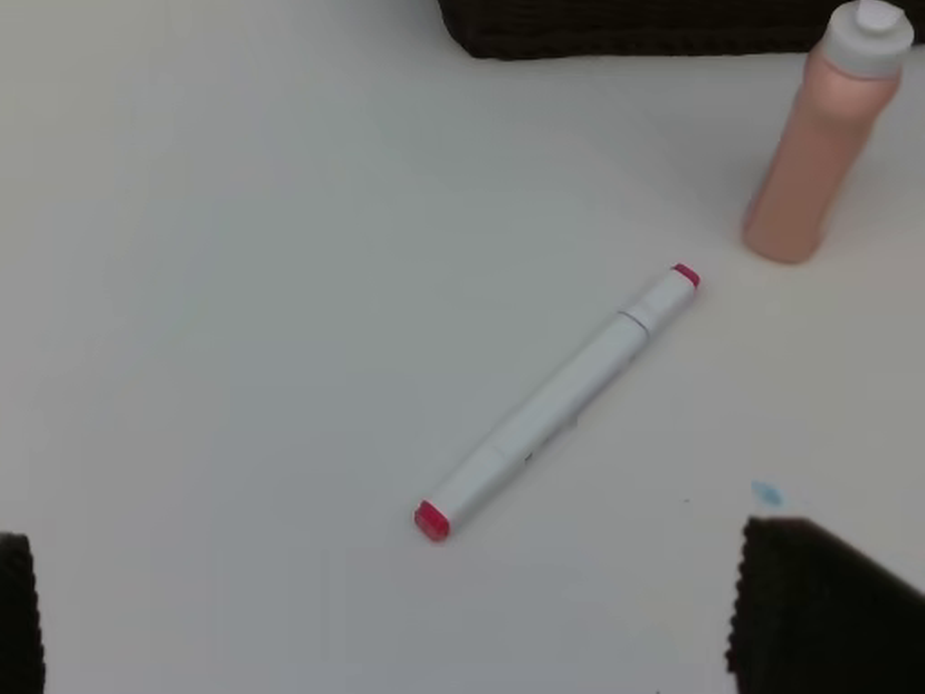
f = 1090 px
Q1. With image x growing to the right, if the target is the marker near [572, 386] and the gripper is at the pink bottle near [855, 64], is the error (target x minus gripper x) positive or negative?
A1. Negative

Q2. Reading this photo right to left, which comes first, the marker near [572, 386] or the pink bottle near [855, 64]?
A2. The pink bottle

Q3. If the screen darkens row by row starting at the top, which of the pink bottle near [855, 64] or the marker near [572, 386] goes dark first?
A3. The pink bottle

